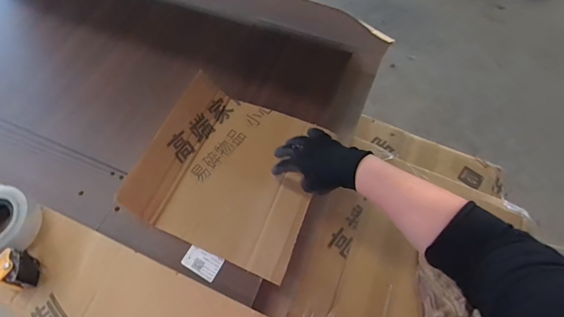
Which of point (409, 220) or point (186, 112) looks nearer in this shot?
point (409, 220)

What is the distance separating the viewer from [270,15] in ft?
2.463

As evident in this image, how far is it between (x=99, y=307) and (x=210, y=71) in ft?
1.543

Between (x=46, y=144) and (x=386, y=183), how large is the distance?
24.35 inches

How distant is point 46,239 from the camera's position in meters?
0.546

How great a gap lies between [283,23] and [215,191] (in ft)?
1.345

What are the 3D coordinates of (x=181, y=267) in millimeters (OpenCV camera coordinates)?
(-158, 169, 541)

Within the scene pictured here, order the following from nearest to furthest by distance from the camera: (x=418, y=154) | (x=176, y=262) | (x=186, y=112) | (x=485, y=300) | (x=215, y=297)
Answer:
(x=485, y=300) → (x=215, y=297) → (x=176, y=262) → (x=186, y=112) → (x=418, y=154)

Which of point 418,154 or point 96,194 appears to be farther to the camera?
point 418,154

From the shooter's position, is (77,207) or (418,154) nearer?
(77,207)

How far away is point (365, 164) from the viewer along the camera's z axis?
0.462m

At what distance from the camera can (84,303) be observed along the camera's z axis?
496 millimetres

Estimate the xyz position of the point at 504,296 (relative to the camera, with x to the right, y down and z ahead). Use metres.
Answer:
(0.199, 0.123, 0.338)

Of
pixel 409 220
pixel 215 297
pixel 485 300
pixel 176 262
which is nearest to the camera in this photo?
pixel 485 300

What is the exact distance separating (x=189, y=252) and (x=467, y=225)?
39.0 cm

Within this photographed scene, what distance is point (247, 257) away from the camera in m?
0.549

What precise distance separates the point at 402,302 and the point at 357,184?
0.912 ft

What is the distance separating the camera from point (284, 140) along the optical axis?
2.124ft

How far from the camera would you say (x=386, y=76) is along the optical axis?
1.693m

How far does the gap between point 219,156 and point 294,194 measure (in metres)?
0.155

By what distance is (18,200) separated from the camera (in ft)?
1.753

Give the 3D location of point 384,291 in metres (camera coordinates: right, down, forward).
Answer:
(0.172, 0.227, 0.625)

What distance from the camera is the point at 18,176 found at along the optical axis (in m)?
0.595
